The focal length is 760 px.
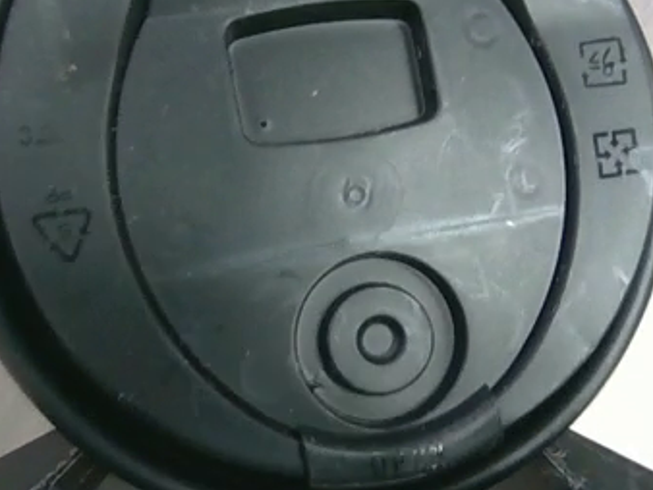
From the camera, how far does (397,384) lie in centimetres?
7.9

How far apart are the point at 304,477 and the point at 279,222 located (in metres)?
0.03

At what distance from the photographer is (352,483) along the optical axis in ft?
0.26

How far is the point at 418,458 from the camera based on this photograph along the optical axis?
7.9cm

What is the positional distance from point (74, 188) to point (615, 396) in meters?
0.16

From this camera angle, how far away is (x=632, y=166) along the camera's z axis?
0.09 m

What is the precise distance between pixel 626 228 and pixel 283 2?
0.05 meters

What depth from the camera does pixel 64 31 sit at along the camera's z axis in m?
0.08

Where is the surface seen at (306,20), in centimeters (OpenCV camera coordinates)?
(-0.2, -2.4, 8.4)

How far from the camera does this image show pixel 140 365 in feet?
0.25

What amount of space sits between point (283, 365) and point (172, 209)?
2.0cm

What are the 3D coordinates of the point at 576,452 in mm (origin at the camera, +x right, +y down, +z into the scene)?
(33, 28, 99)

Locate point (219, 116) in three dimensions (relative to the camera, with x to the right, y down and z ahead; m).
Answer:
(-0.011, -0.013, 0.081)

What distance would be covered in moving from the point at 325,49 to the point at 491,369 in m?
0.04

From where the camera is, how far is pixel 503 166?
0.276 ft

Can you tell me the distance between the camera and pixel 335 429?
0.08 metres

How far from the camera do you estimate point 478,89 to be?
8.5cm
